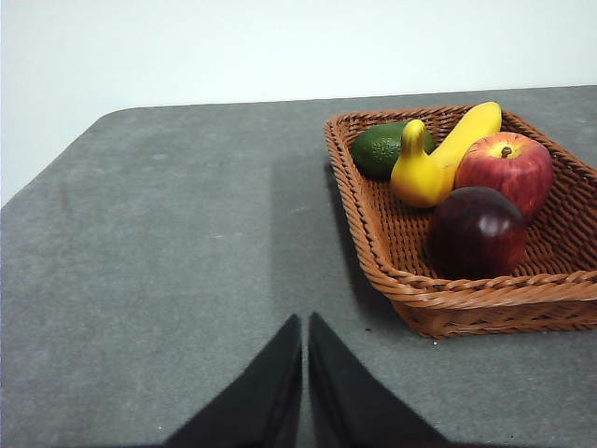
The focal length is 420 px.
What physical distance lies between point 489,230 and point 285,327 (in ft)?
0.63

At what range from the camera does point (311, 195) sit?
0.43m

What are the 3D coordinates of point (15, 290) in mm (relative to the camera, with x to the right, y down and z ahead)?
(-219, 50, 322)

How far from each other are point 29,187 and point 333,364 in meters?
0.49

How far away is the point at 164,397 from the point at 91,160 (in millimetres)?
383

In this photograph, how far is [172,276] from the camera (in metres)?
0.33

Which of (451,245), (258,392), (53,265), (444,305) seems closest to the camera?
(258,392)

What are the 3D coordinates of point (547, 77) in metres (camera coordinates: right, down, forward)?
(0.412, -0.252, 0.727)

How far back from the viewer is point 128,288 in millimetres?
320

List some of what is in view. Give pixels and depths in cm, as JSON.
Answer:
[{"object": "red apple", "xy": [504, 170], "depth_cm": 31.2}, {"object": "yellow banana", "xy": [438, 157], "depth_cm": 36.0}, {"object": "brown basket", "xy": [392, 271], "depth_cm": 22.9}, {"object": "green fruit", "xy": [381, 150], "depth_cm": 40.8}]

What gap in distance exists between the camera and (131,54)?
655 millimetres

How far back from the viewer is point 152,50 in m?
0.65

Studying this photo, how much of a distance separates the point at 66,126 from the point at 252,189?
0.44m

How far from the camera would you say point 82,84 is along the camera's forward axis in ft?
2.20

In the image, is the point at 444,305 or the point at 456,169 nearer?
the point at 444,305

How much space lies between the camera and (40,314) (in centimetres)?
29.9

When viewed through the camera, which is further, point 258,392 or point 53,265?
point 53,265

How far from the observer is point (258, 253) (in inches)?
13.89
